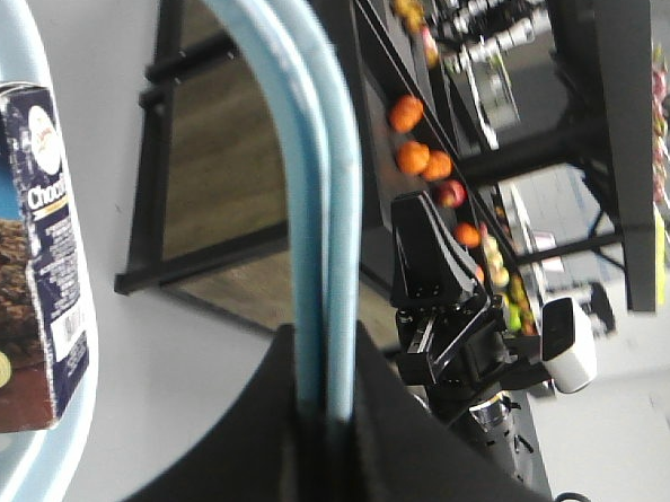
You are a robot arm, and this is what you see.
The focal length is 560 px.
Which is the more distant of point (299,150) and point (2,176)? point (2,176)
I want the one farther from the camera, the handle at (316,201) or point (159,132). point (159,132)
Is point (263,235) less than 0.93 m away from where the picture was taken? no
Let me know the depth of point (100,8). around 1.63 m
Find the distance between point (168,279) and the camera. around 1.36 m
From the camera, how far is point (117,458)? around 1.25 m
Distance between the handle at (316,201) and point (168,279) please around 1.34 m
